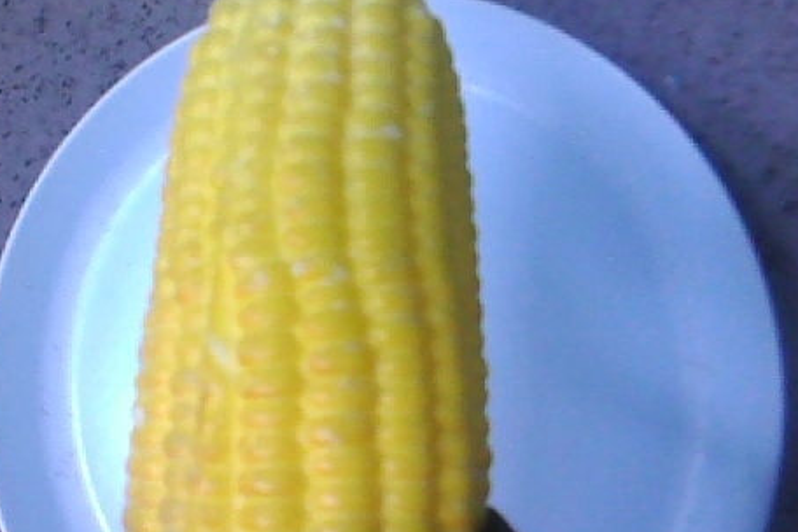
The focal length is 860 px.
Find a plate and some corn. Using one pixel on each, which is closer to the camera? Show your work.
Plate: pixel (632, 338), depth ≈ 19.5 cm
Corn: pixel (308, 462), depth ≈ 9.1 cm
Depths: 9.1 < 19.5
Closer to the camera: corn
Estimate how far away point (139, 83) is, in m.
0.218
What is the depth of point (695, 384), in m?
0.186
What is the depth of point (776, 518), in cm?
18.9
